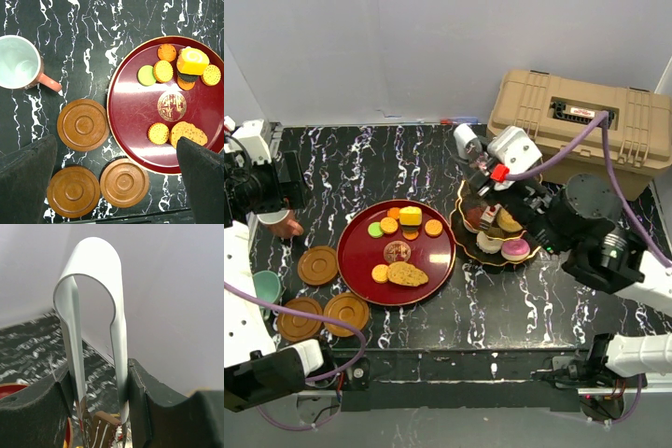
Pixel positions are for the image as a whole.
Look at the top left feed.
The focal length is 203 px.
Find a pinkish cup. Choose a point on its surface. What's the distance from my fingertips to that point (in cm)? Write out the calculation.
Where the fingertips would meet: pixel (115, 138), depth ≈ 14.9 cm
Pinkish cup: pixel (13, 63), depth ≈ 37.4 cm
Ahead = object depth - fingertip depth = 37.4 - 14.9 = 22.5 cm
Right of the fingertips ≈ -19.4 cm
Down from the fingertips ≈ -11.2 cm
Total distance = √(ahead² + right² + down²) = √(22.5² + (-19.4)² + (-11.2)²) = 31.7 cm
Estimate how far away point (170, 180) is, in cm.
46.7
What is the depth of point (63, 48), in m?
0.42
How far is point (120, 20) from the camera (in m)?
0.43
